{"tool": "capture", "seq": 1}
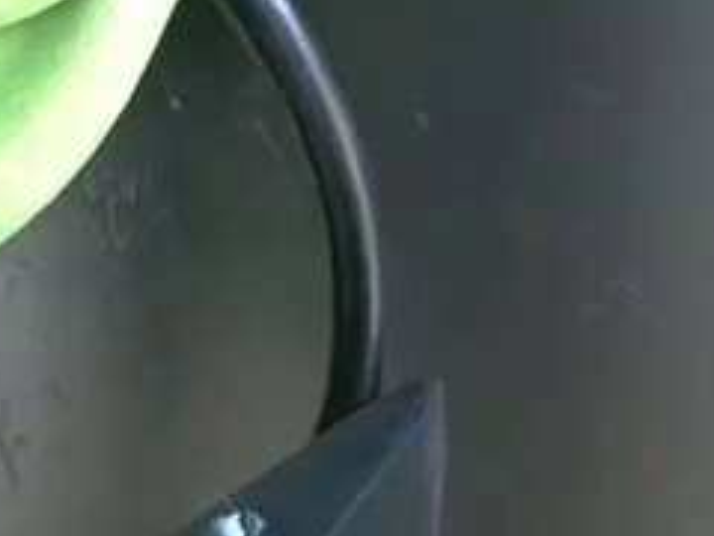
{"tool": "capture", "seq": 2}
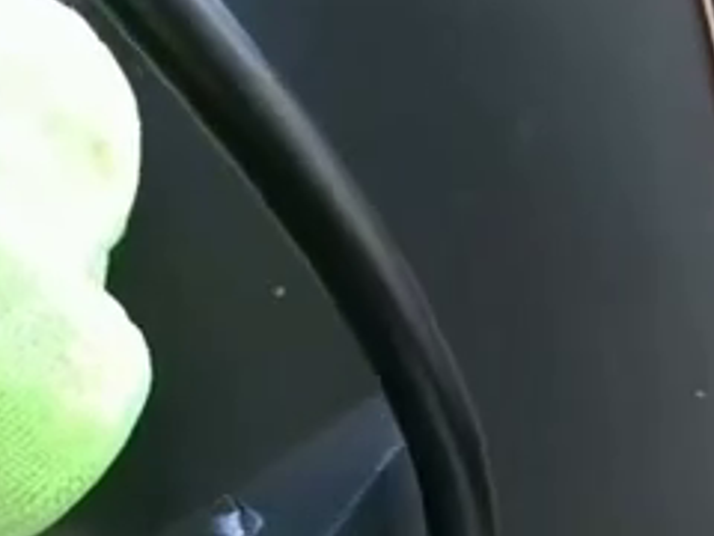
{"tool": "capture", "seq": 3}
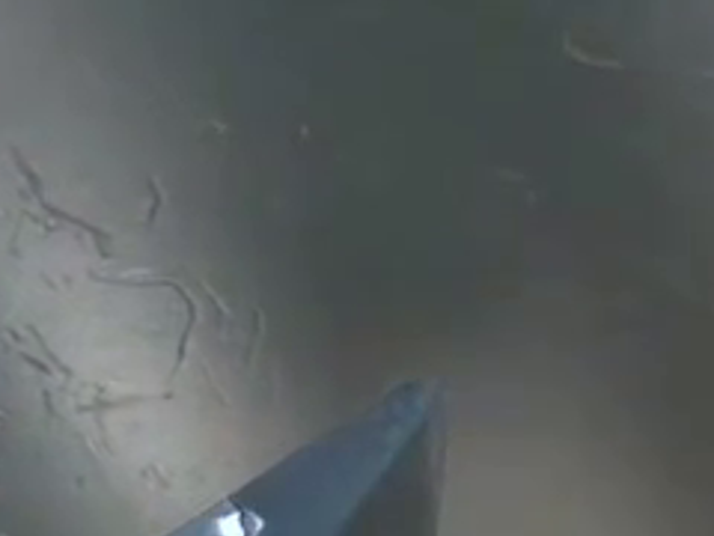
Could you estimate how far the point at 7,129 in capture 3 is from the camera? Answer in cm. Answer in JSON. {"estimate_cm": 34.0}
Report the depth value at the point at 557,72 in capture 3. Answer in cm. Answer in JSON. {"estimate_cm": 34.3}
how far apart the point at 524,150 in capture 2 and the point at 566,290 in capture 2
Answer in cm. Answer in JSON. {"estimate_cm": 7.5}
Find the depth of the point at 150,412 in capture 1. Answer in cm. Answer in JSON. {"estimate_cm": 33.6}
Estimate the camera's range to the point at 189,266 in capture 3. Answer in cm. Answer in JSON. {"estimate_cm": 34.0}
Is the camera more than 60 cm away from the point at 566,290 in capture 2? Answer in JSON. {"estimate": false}
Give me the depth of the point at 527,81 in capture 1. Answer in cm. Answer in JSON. {"estimate_cm": 35.0}
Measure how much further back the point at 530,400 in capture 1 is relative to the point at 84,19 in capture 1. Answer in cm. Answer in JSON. {"estimate_cm": 5.8}
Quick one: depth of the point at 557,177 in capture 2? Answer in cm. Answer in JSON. {"estimate_cm": 48.7}
